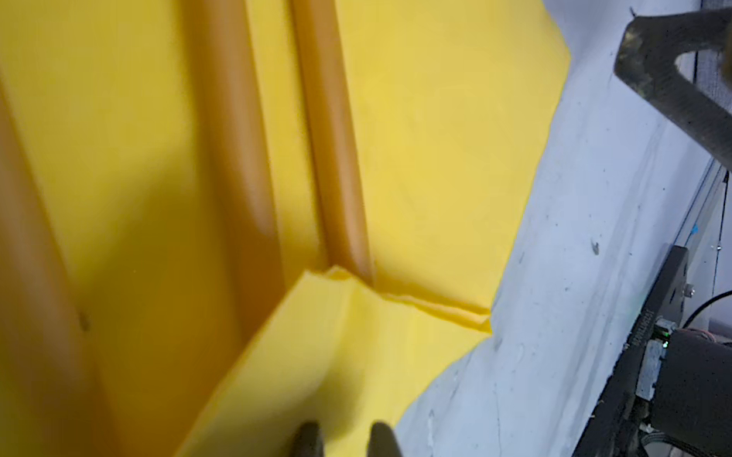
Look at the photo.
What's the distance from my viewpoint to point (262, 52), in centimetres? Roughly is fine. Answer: 8 cm.
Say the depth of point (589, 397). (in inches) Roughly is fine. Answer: 12 in.
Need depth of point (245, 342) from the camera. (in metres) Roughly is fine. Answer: 0.09 m.
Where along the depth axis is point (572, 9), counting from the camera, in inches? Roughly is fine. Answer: 7 in.
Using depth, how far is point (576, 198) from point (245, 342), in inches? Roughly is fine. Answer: 7 in.
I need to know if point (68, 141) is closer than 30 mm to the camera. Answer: No.
